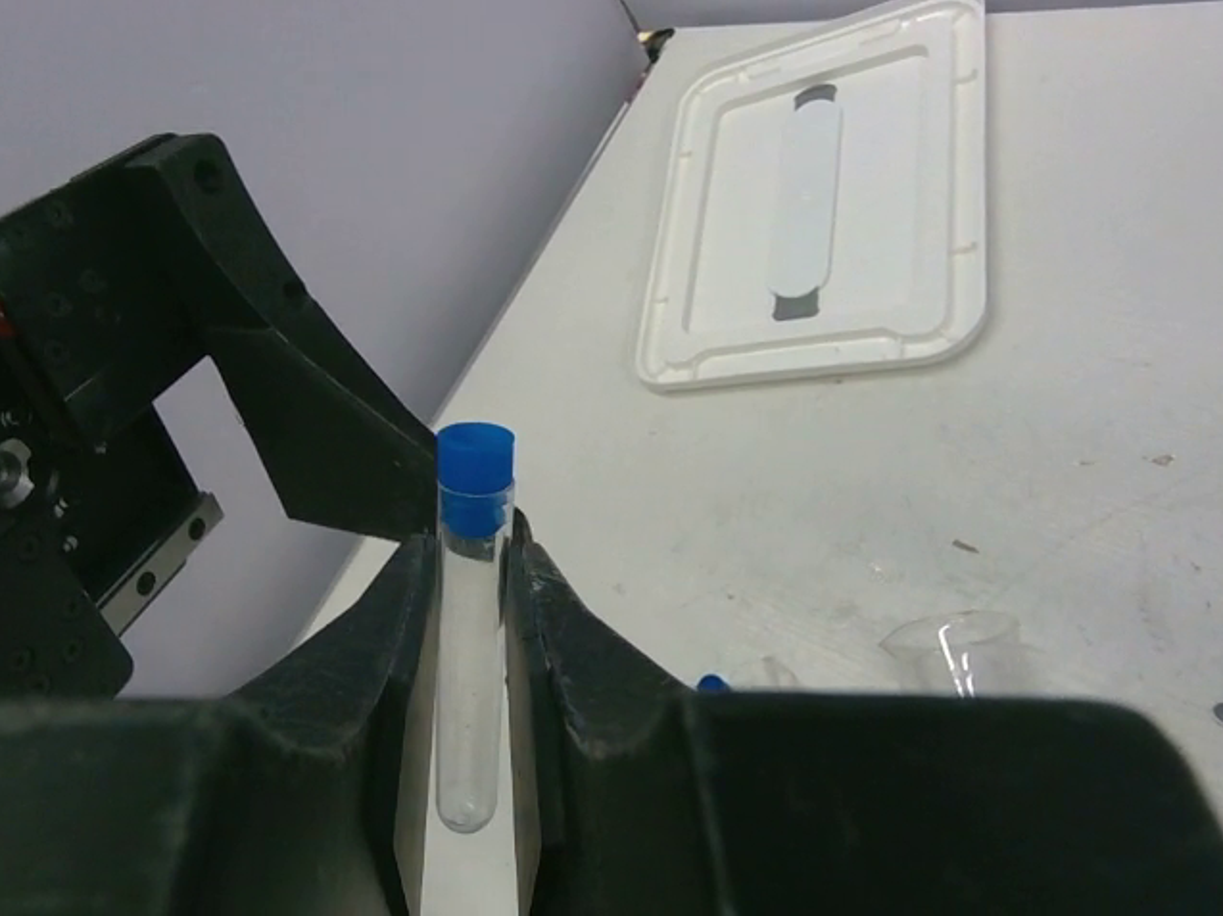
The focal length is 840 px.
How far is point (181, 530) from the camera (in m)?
0.21
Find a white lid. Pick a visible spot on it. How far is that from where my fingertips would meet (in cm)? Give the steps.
Where the fingertips would meet: pixel (472, 556), depth ≈ 14.9 cm
White lid: pixel (820, 244), depth ≈ 54.5 cm
Ahead = object depth − fingertip depth = 54.5 − 14.9 = 39.6 cm
Right of the fingertips ≈ 22.1 cm
Down from the fingertips ≈ -15.5 cm
Distance = √(ahead² + right² + down²) = √(39.6² + 22.1² + (-15.5)²) = 47.9 cm
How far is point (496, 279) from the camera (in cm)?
76.5
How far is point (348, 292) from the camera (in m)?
0.66
